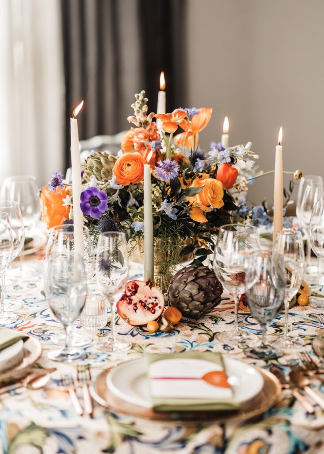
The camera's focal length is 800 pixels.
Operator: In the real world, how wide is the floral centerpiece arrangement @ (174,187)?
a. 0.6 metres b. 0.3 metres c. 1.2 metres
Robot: a.
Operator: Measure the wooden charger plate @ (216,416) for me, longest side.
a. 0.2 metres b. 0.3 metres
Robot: b.
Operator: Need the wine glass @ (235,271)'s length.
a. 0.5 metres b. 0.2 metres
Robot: b.
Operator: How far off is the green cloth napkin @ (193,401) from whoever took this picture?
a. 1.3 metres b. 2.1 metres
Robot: a.
